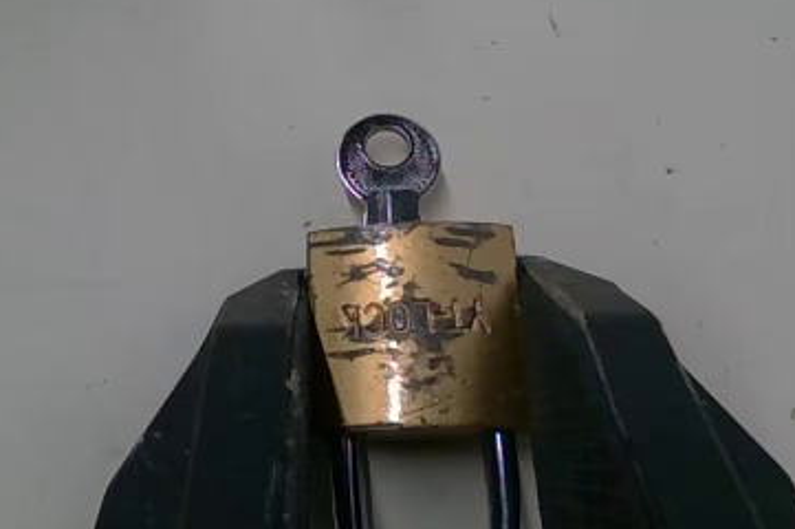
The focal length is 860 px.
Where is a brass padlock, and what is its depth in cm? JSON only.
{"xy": [412, 296], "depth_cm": 9.5}
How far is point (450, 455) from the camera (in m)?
0.100
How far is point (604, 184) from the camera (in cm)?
11.9
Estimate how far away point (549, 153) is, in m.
0.120
